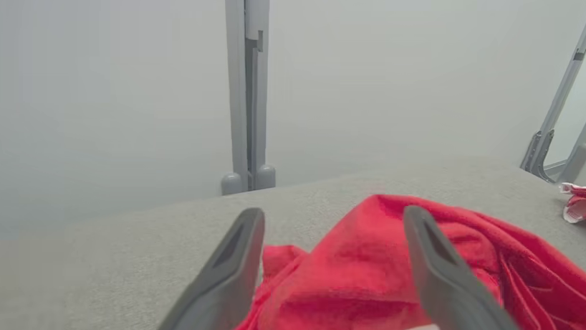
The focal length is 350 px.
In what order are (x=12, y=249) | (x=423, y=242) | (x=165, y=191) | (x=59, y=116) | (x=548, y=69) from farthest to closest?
(x=548, y=69), (x=165, y=191), (x=59, y=116), (x=12, y=249), (x=423, y=242)

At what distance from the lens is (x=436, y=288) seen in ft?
0.237

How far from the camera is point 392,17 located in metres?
0.697

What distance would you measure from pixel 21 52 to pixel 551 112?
4.043 ft

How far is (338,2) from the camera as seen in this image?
0.646 m

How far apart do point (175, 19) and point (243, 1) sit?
10.9 centimetres

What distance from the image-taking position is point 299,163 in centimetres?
76.4

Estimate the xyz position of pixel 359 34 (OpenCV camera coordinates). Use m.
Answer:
(0.129, -0.251, 0.687)

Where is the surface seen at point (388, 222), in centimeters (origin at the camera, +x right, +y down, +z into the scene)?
(5.4, 3.3, 19.3)

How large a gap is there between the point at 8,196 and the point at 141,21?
12.45 inches

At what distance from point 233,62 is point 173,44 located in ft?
0.315

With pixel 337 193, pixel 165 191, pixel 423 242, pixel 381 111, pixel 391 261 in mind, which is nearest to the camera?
pixel 423 242

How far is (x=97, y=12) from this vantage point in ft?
1.659

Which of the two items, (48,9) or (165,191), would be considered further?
(165,191)

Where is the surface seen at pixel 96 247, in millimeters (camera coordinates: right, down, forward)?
(-171, 72, 323)

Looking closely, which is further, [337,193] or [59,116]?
[59,116]

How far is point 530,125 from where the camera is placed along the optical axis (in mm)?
1029

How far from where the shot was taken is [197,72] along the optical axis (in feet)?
1.944

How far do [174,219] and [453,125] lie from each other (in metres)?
0.770

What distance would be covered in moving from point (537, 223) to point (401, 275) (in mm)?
317

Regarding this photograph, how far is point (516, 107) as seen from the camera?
0.961 meters

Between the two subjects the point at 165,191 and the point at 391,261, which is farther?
the point at 165,191

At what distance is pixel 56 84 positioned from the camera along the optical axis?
1.696 feet
